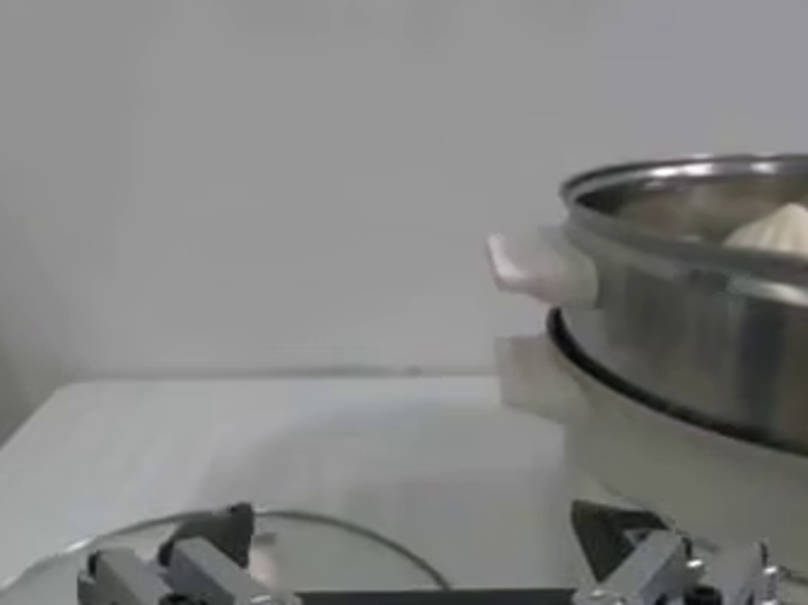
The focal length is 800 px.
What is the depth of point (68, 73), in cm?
64.8
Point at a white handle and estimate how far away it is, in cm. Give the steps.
Location: (541, 268)
Edges: (490, 267), (594, 267)
Size in pixels = 594 - 490 = 104 px
Real size ≈ 4.7 cm
Distance from the camera = focal length * real size / size in pixels = 800 * 4.7 / 104 = 36.2 cm
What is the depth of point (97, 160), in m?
0.673
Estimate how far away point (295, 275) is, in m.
0.703
